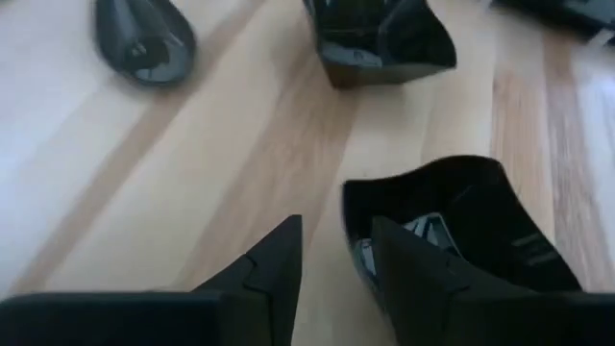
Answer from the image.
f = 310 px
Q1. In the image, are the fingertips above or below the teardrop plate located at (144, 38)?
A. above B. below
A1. B

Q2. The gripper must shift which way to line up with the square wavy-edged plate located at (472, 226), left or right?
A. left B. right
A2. B

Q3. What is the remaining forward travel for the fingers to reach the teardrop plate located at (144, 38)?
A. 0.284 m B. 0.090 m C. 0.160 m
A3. B

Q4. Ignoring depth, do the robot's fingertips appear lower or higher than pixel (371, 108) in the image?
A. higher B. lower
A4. B

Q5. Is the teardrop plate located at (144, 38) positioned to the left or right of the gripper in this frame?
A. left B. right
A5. A

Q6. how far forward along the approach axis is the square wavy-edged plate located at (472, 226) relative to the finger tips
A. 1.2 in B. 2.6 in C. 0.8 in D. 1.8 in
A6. A

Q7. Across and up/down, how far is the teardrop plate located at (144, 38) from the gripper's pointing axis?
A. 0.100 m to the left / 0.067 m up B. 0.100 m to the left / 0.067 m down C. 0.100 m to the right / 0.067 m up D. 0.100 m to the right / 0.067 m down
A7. A

